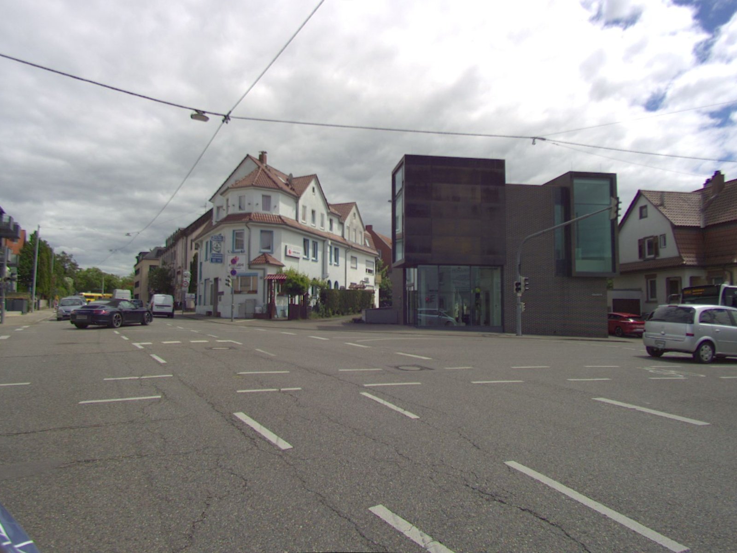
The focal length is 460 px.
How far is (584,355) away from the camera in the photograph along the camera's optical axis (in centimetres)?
1343

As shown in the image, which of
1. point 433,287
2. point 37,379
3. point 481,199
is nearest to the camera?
point 37,379

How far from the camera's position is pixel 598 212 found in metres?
20.7

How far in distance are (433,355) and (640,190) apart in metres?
30.7

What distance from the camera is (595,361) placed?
11.8 metres

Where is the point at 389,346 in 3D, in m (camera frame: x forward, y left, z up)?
(14.34, -0.63, -2.11)

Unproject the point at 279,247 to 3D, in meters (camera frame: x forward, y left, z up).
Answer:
(36.49, 7.12, 2.27)

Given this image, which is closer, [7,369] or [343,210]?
[7,369]

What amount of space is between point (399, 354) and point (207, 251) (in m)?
34.7

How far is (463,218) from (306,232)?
54.7 feet

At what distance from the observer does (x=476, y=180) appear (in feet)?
89.0

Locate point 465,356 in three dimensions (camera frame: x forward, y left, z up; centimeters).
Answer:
(1183, -246, -200)

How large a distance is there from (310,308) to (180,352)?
2278 centimetres

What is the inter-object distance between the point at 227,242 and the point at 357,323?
41.8ft

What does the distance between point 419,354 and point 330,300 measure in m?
24.6

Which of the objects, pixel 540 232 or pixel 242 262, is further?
pixel 242 262

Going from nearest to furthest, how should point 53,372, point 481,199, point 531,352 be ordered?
point 53,372 → point 531,352 → point 481,199

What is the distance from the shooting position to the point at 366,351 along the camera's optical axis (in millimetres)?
12536

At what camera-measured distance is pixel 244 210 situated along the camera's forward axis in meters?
36.2

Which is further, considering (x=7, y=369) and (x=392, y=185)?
(x=392, y=185)

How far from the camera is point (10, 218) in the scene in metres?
39.7

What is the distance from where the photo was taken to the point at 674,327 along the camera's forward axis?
494 inches

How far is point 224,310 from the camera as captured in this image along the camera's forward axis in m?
35.7
